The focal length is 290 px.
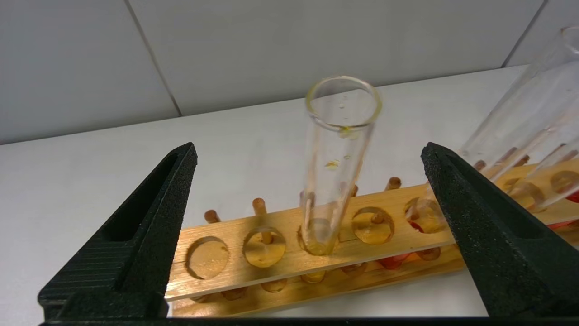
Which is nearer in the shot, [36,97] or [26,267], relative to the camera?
[26,267]

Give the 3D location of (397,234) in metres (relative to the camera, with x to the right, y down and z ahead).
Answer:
(0.059, 0.039, 0.153)

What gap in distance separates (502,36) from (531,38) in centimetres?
3.9

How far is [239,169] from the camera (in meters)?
0.290

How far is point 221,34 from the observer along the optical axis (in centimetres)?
27.8

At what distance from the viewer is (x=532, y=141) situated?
0.095m

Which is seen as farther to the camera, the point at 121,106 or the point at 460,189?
the point at 121,106

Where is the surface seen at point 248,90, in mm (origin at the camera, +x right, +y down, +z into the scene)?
(-44, -81, 336)

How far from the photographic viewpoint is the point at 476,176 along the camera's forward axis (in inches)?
3.79

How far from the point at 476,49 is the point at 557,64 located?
313mm

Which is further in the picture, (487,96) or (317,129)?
(487,96)

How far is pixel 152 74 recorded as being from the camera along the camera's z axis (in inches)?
11.84

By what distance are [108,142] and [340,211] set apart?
0.303 m

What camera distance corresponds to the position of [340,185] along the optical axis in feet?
0.301

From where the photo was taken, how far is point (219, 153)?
0.993 ft

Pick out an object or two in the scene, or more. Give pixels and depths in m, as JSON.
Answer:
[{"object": "nearly empty yellow-stained tube", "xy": [337, 158], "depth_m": 0.078}]

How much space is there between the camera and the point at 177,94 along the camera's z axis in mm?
326

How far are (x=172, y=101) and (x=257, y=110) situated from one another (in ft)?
0.319
